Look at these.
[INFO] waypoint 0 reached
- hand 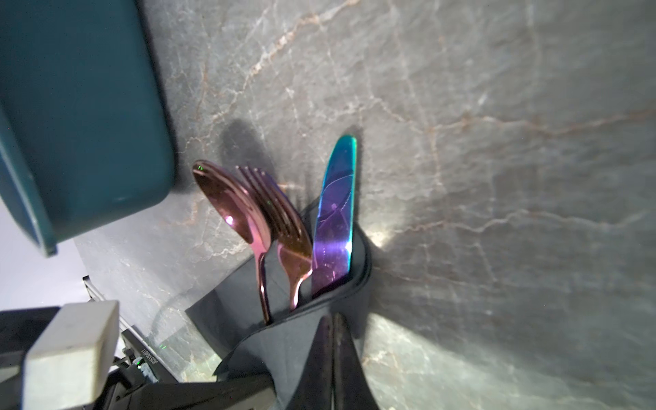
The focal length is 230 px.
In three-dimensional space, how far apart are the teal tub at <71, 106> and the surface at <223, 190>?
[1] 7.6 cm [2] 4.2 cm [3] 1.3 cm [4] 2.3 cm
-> 1
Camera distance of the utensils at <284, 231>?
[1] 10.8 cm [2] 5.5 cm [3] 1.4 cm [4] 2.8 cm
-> 1
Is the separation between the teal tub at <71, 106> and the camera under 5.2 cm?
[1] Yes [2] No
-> 2
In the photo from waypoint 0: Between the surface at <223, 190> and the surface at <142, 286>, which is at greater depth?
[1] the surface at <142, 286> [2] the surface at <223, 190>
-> 1
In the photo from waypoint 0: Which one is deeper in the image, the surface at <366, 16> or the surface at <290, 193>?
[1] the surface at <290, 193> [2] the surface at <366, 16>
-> 1
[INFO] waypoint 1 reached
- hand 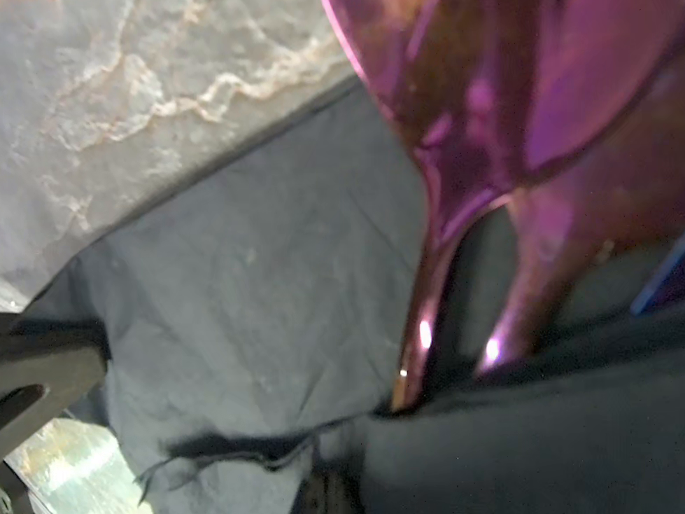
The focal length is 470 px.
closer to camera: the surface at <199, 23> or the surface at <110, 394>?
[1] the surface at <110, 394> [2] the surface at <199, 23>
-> 2
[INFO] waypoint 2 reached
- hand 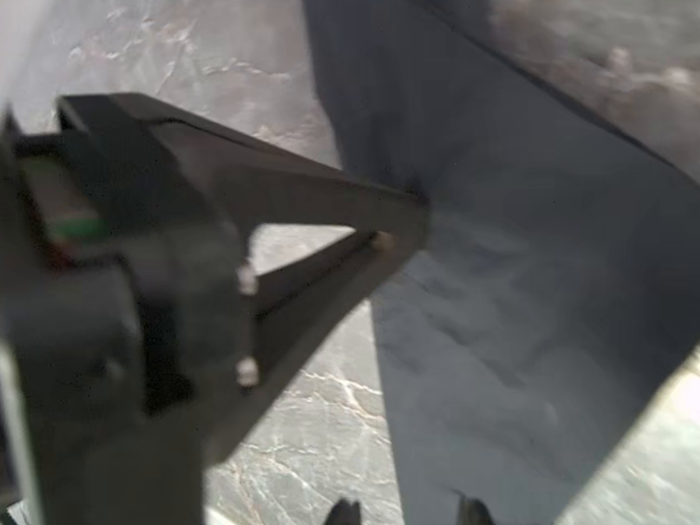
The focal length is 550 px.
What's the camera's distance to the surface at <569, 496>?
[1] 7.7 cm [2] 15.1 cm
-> 2
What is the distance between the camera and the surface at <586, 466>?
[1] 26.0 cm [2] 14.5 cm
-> 2
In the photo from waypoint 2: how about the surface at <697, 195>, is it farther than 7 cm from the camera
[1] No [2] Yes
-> 2
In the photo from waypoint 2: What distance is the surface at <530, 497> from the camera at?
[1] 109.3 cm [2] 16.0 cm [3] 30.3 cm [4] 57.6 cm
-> 2
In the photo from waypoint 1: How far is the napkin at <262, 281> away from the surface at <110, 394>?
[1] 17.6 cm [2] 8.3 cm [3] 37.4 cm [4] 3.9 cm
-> 2
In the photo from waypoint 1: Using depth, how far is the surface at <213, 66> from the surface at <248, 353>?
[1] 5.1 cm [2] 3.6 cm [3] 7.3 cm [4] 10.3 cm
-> 1
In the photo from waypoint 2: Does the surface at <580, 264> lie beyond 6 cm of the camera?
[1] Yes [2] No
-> 1
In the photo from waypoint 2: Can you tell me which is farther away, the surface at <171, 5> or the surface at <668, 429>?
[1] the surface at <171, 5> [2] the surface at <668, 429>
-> 1
